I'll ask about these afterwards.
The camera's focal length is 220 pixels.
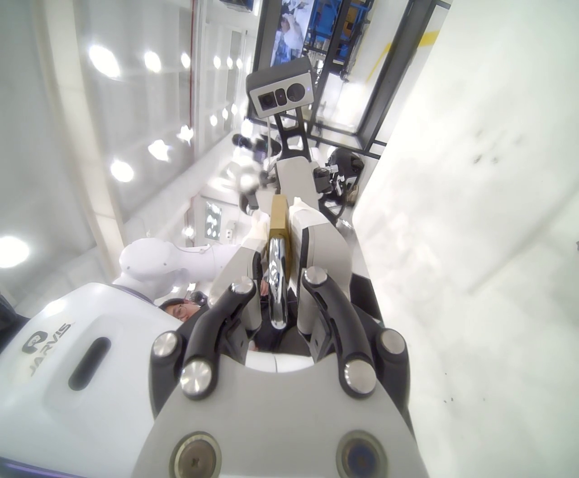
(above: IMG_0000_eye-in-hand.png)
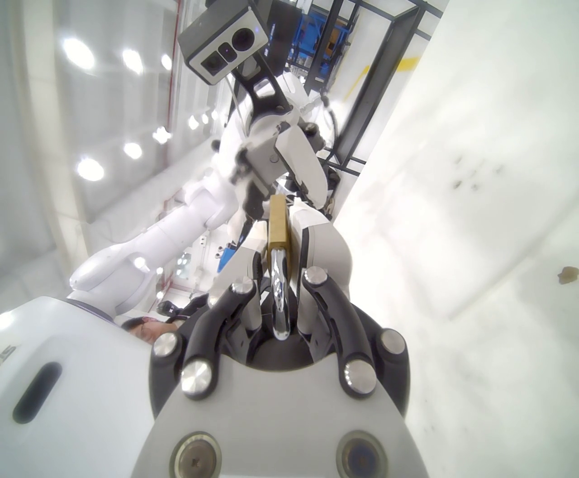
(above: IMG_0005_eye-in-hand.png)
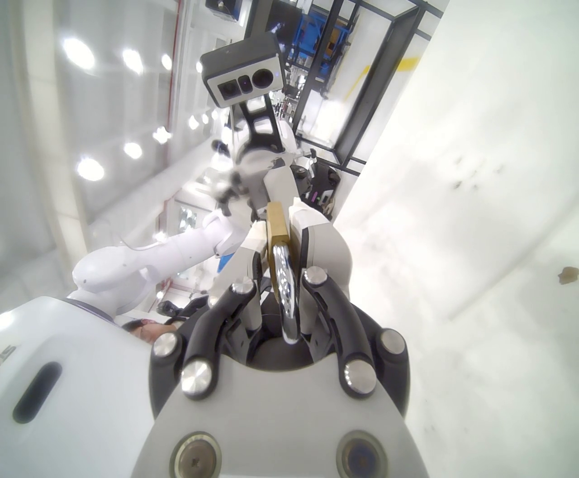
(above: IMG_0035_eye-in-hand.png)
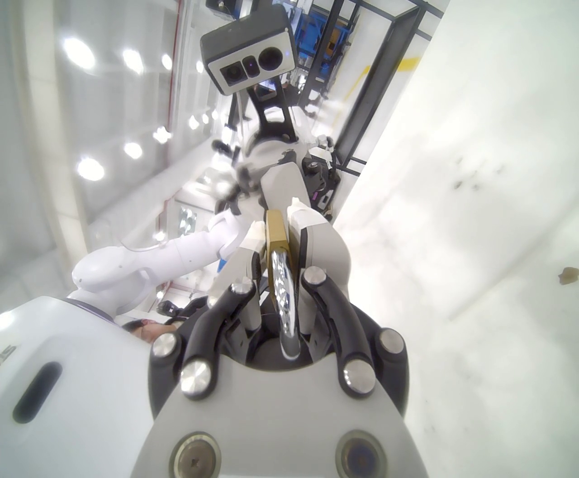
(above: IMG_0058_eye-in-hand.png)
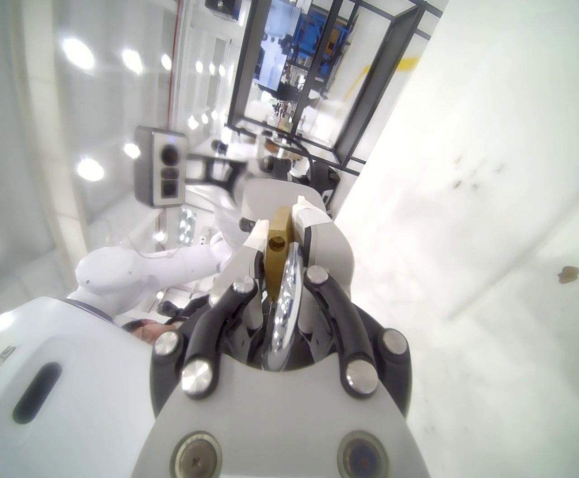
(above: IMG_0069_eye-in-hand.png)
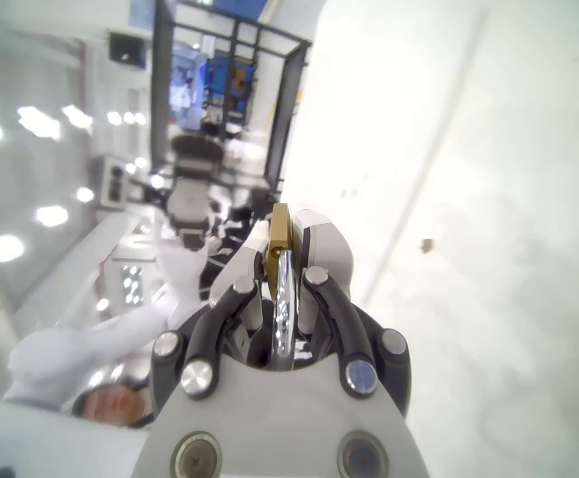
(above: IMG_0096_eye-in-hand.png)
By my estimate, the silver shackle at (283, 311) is 0.090 m from the camera.
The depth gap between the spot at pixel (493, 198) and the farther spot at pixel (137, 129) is 4.190 m.
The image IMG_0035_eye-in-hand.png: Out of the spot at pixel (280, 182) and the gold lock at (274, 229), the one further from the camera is the spot at pixel (280, 182).
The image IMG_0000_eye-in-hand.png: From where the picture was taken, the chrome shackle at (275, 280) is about 0.105 m away.
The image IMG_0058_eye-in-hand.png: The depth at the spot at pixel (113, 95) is 2.976 m.
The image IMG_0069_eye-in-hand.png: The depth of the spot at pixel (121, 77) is 2.991 m.
